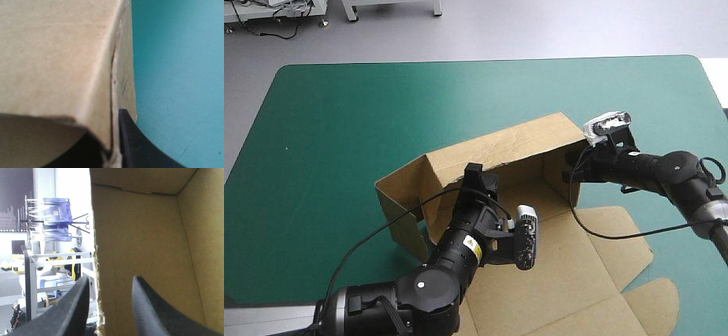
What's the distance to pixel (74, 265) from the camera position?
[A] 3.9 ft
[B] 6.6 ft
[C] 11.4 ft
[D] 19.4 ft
[C] 11.4 ft
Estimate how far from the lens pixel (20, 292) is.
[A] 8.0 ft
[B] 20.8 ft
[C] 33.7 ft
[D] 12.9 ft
[D] 12.9 ft
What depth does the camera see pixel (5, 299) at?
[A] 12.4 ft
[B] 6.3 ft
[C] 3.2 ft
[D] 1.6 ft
[A] 12.4 ft
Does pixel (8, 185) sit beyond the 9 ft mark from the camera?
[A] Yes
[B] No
[A] Yes
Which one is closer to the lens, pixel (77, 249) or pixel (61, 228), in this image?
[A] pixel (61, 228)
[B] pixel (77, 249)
[A] pixel (61, 228)
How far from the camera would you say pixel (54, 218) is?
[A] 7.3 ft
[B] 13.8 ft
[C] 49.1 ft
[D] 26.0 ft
[A] 7.3 ft
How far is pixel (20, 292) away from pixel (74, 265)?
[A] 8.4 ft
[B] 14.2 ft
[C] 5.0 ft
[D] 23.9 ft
[C] 5.0 ft
